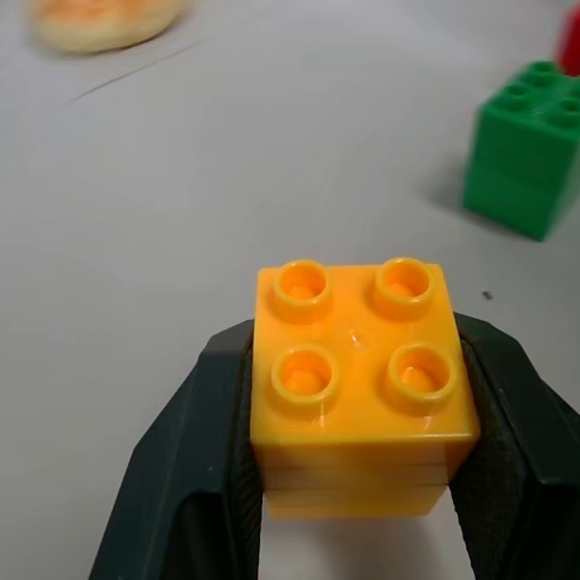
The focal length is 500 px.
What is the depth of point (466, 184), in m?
0.16
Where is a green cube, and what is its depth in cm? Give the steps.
Pixel: (542, 127)
Opposite edges: (499, 221), (563, 75)
Apparent span = √((563 - 499)² + (221 - 75)²) = 159 px
Actual span ≈ 4.6 cm
Distance from the camera = focal length · actual span / apparent span = 500 · 4.6 / 159 = 14.5 cm
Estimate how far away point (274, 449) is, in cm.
6.9
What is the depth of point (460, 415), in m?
0.07
